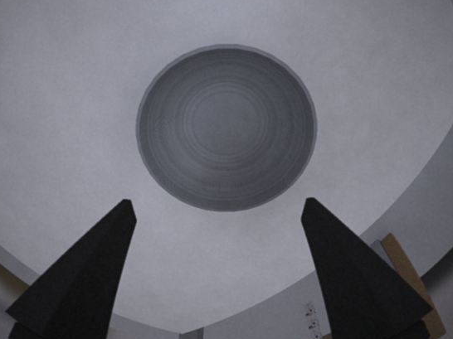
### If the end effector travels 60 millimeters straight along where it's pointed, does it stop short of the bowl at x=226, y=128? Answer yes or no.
Yes.

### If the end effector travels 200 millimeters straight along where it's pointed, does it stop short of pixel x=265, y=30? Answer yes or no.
No.

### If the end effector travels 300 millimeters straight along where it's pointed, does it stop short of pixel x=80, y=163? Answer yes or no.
No.

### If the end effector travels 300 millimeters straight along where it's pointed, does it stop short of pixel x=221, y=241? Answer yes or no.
No.

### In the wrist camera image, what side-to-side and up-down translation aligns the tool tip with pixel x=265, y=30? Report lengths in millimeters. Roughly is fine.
39 millimeters right / 79 millimeters up.

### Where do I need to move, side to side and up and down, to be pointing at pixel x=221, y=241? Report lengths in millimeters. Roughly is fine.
7 millimeters right / 174 millimeters down.

